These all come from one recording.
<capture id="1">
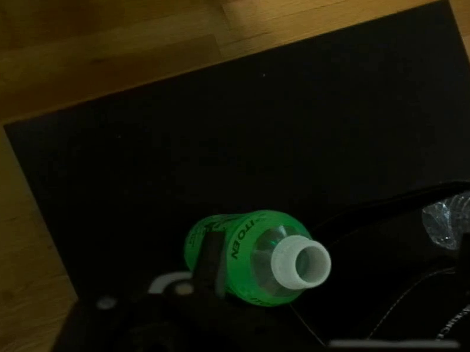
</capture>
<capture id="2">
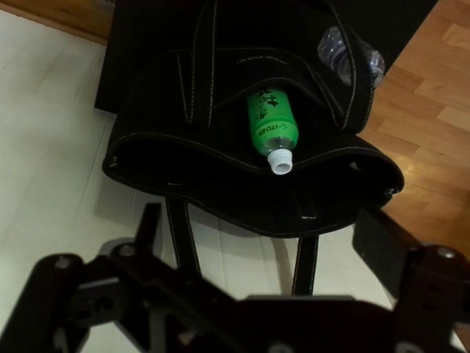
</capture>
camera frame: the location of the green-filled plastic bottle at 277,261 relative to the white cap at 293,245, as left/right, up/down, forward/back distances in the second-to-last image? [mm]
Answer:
9 mm left, 10 mm down and 3 mm forward.
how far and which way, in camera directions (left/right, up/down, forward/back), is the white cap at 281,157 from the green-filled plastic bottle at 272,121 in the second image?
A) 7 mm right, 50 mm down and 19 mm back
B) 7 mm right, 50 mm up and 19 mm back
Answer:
A)
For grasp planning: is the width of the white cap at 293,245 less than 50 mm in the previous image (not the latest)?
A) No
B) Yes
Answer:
B)
